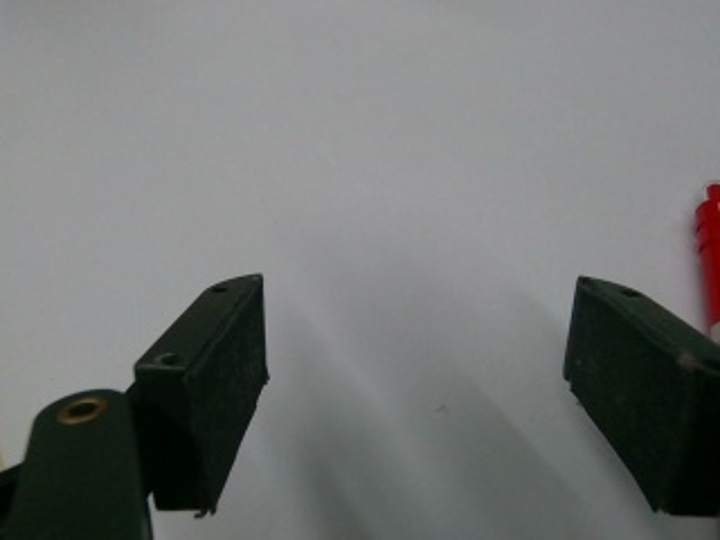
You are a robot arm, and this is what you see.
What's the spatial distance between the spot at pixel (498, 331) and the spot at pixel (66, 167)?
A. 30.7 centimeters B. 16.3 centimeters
B

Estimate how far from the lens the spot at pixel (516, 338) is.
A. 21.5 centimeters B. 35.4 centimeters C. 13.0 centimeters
C

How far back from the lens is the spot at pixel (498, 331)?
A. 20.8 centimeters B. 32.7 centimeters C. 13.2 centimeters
C

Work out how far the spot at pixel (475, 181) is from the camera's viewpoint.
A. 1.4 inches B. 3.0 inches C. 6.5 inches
C

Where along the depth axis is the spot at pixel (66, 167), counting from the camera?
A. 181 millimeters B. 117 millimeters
A

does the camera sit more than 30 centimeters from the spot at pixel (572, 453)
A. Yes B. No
B

